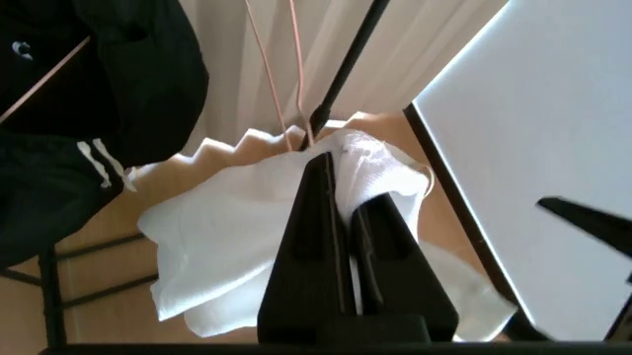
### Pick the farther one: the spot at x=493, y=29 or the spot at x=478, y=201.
The spot at x=478, y=201

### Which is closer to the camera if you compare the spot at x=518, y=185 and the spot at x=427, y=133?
The spot at x=518, y=185

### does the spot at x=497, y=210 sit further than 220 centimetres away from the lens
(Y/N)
N

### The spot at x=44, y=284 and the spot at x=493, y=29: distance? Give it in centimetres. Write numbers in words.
One hundred eighty-two centimetres

